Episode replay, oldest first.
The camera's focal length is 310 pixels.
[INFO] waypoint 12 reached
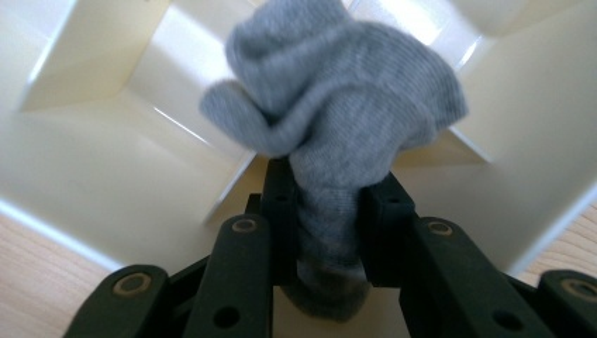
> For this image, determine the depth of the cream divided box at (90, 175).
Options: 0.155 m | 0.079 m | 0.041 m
0.079 m
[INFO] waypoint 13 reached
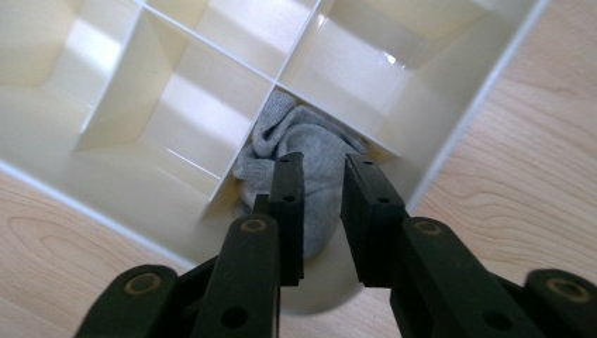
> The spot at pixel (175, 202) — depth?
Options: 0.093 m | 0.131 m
0.131 m
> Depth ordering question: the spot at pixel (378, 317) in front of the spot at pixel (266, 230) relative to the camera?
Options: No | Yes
No
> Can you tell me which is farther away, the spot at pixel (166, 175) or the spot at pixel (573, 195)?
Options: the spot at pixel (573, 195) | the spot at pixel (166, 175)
the spot at pixel (573, 195)
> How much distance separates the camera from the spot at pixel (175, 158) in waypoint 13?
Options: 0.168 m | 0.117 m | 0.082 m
0.168 m
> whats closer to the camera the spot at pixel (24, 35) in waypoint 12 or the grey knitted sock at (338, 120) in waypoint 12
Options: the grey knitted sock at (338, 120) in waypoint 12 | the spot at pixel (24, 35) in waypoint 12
the grey knitted sock at (338, 120) in waypoint 12
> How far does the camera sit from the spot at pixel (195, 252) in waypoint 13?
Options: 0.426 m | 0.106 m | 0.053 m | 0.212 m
0.106 m
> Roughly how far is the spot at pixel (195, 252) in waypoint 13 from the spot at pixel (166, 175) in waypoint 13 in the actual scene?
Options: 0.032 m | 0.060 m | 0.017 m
0.060 m
